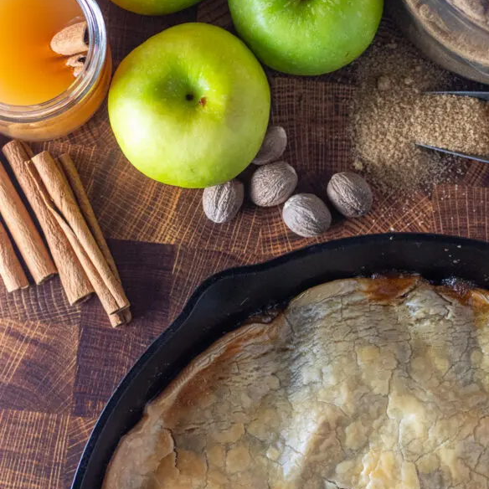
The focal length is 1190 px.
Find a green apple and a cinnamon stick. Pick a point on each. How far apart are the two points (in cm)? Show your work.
Green apple: pixel (189, 105), depth ≈ 54.2 cm
Cinnamon stick: pixel (92, 224), depth ≈ 58.1 cm
Gap in the image plane ≈ 7.2 cm
Depth gap = 58.1 - 54.2 = 3.9 cm
Total distance = sqrt(gap in the image plane^2 + depth gap^2) = sqrt(7.2^2 + 3.9^2) = 8.2 cm
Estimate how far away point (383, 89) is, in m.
0.579
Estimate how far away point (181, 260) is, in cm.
58.3
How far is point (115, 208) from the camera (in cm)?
58.6
